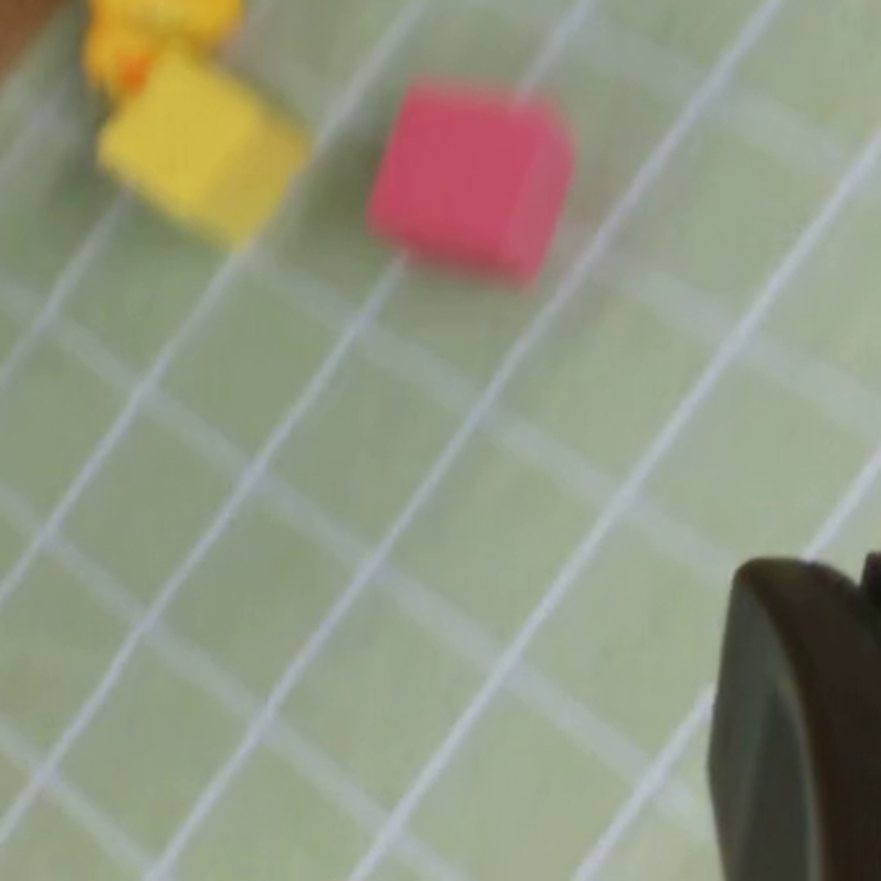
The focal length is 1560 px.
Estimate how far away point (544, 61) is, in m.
0.42
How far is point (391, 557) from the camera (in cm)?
39.8
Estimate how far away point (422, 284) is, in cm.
41.4
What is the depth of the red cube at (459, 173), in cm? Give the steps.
True size: about 4.7 cm
Edges: (386, 152), (561, 202)
Size in the image = sqrt((561 - 386)^2 + (202 - 152)^2) = 182 px
Distance from the camera = focal length * true size / size in the image = 1560 * 4.7 / 182 = 40.3 cm
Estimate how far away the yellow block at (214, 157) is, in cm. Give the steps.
True size: about 5.0 cm
Edges: (133, 97), (277, 204)
Size in the image = sqrt((277 - 133)^2 + (204 - 97)^2) = 179 px
Distance from the camera = focal length * true size / size in the image = 1560 * 5.0 / 179 = 43.6 cm
